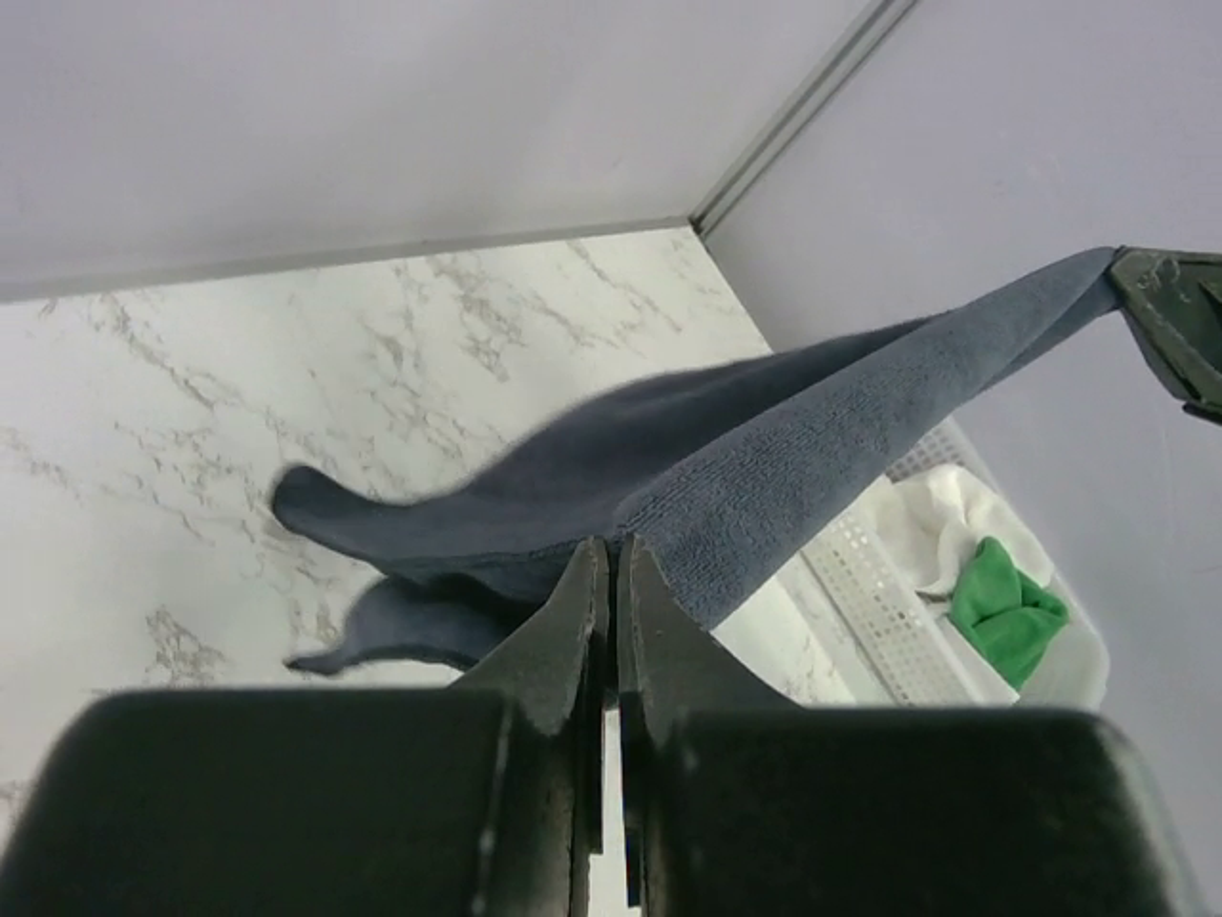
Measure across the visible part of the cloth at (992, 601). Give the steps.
Actual span: about 10.1 cm
Endpoints: (962, 573), (1044, 651)
Span in the image = sqrt((1044 - 962)^2 + (651 - 573)^2) = 113 px
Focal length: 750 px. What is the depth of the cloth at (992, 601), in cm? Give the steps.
Distance = focal length * actual span / span in the image = 750 * 10.1 / 113 = 67.0 cm
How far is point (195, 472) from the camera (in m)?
0.473
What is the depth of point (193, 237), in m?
0.519
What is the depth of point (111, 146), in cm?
42.4
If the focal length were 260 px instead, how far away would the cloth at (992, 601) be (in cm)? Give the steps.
Distance = focal length * actual span / span in the image = 260 * 10.1 / 113 = 23.2 cm
